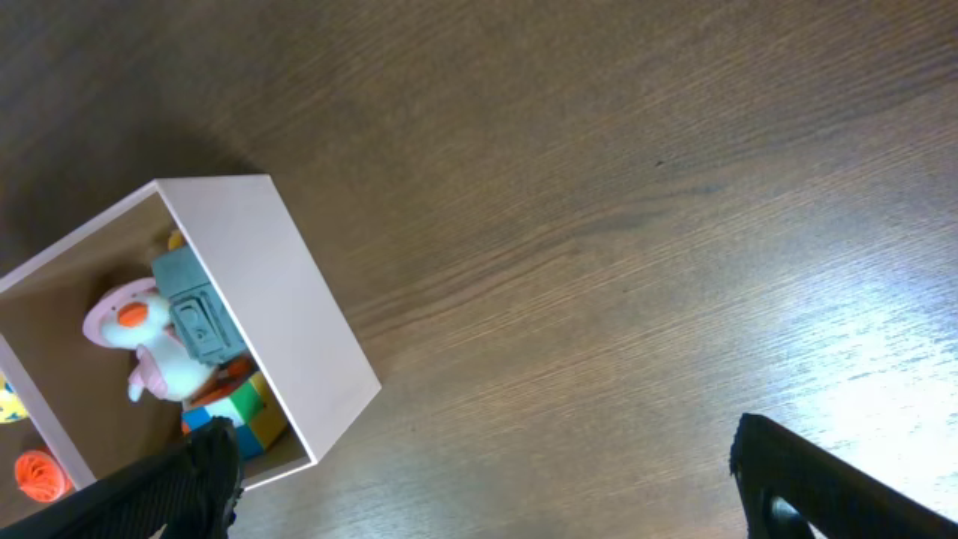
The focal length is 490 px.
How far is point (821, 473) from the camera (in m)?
0.071
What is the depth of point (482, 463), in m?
0.381
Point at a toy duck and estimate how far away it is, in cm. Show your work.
Pixel: (127, 322)
Endpoints: (109, 293), (182, 400)
Span in pixels = sqrt((182 - 109)^2 + (400 - 293)^2) = 130 px
Physical span: about 9.7 cm
Depth = focal length * physical span / span in pixels = 490 * 9.7 / 130 = 36.6 cm
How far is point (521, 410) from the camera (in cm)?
36.5
